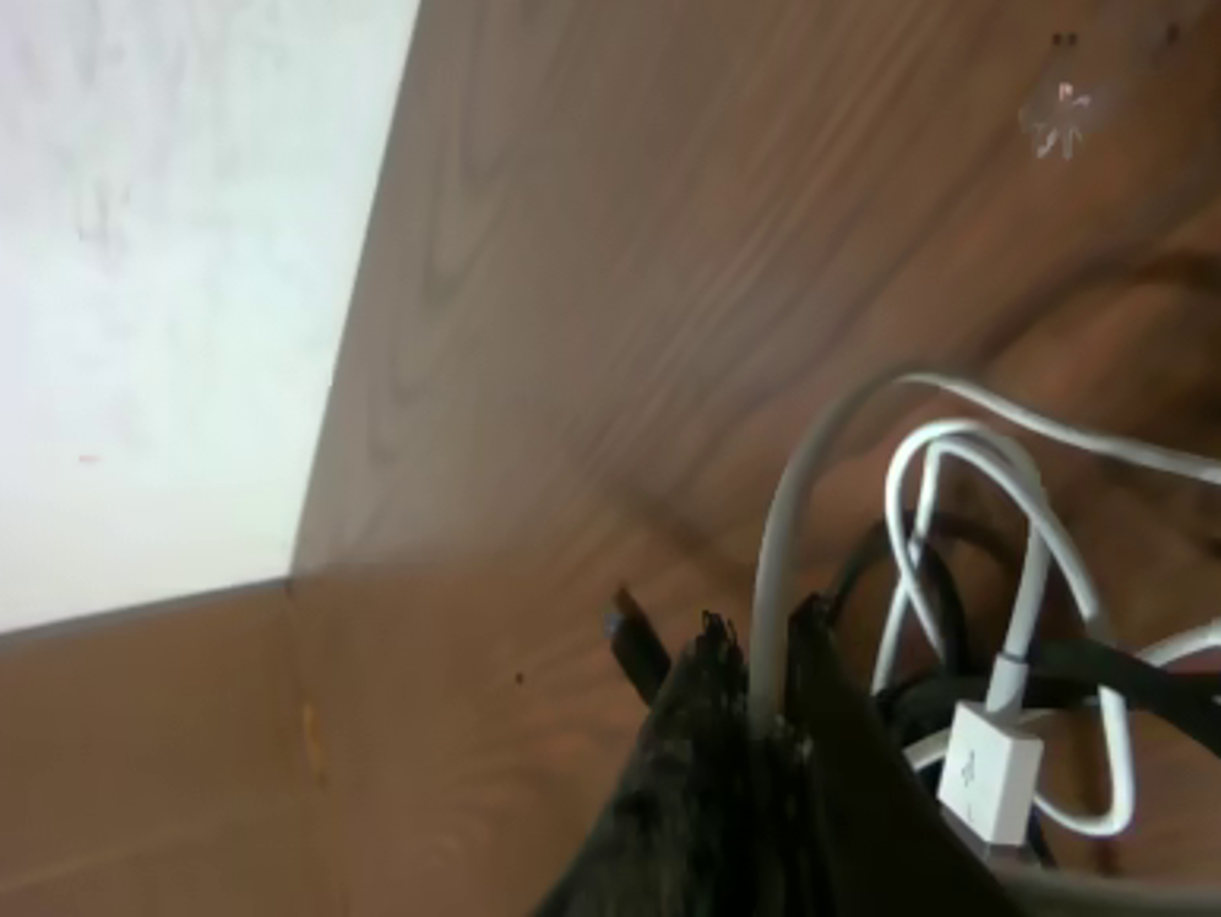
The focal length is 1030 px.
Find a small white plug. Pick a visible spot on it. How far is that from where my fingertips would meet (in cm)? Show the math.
Where the fingertips would meet: pixel (725, 720), depth ≈ 9.5 cm
Small white plug: pixel (994, 754), depth ≈ 17.9 cm
Ahead = object depth - fingertip depth = 17.9 - 9.5 = 8.4 cm
Right of the fingertips ≈ 4.7 cm
Down from the fingertips ≈ 3.7 cm
Straight-line distance = sqrt(ahead^2 + right^2 + down^2) = sqrt(8.4^2 + 4.7^2 + 3.7^2) = 10.3 cm
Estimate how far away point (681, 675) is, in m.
0.09
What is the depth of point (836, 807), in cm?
6.4
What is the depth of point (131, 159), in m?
0.52
